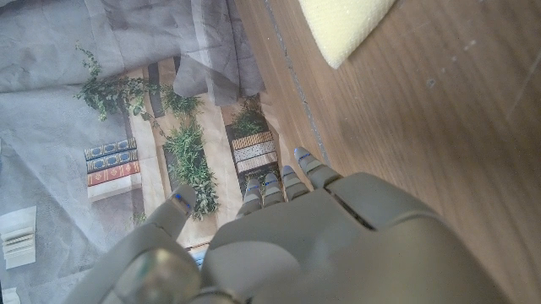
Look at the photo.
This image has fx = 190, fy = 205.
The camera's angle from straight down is 84 degrees.
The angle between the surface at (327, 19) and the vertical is 77 degrees.
